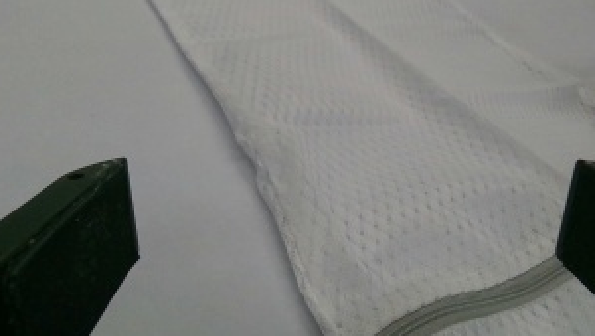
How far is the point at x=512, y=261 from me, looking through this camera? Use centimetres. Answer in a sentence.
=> The point at x=512, y=261 sits 20.1cm from the camera.
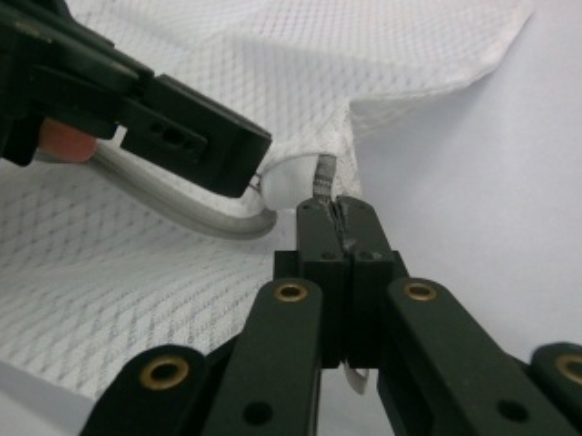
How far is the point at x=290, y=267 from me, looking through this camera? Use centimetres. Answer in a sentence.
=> The point at x=290, y=267 sits 9.1cm from the camera.
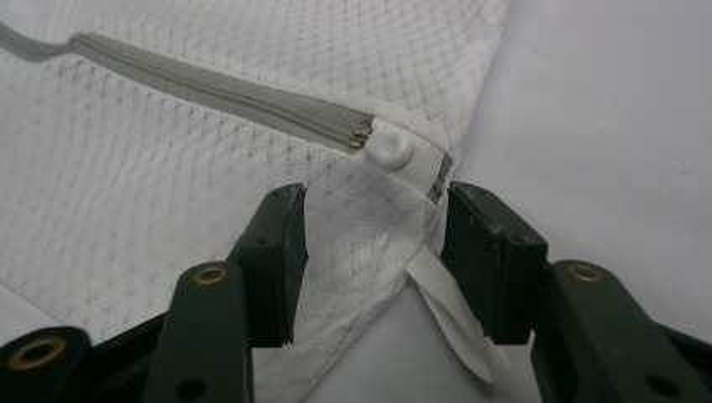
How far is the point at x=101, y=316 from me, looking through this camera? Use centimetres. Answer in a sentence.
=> The point at x=101, y=316 sits 11.8cm from the camera.
